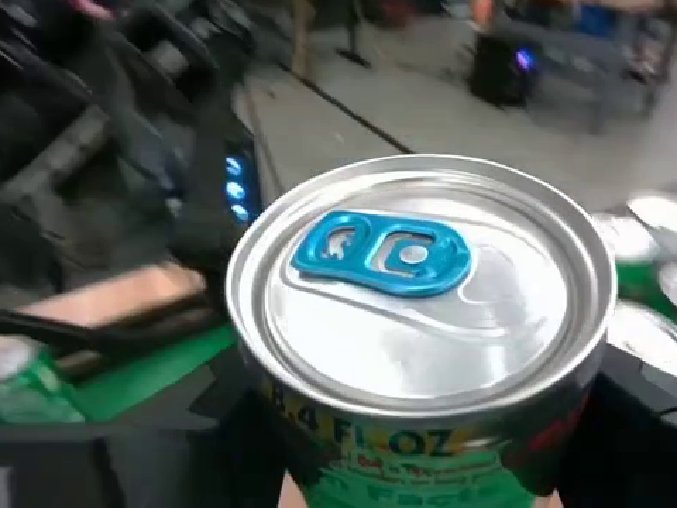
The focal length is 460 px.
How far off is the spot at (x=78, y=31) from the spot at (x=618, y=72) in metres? 3.5 meters
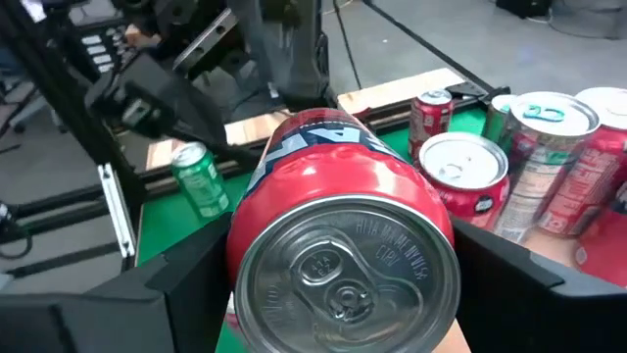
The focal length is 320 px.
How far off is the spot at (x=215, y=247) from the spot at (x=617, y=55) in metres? 3.2 meters
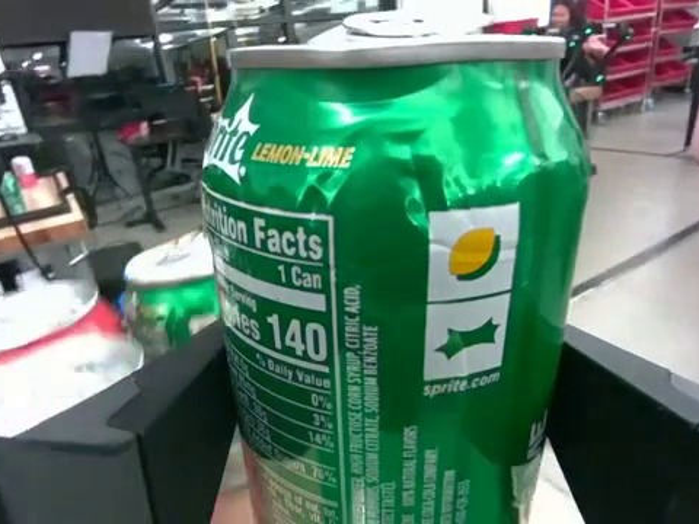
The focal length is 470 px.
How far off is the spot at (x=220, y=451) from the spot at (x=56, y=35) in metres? 4.5 meters
